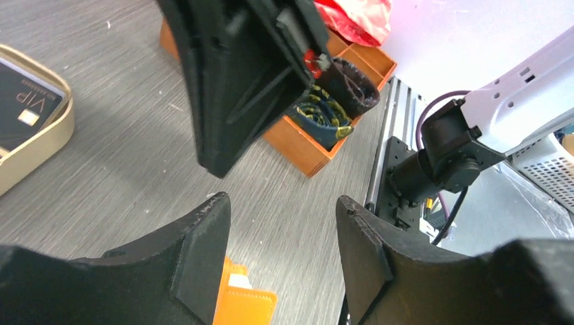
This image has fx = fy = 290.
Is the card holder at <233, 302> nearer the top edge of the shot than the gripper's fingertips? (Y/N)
N
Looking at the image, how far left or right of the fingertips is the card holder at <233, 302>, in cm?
left: 3.5cm
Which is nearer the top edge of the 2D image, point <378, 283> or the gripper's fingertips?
the gripper's fingertips
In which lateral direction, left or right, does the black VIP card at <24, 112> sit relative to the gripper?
left
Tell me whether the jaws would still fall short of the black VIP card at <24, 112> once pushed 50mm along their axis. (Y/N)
Y
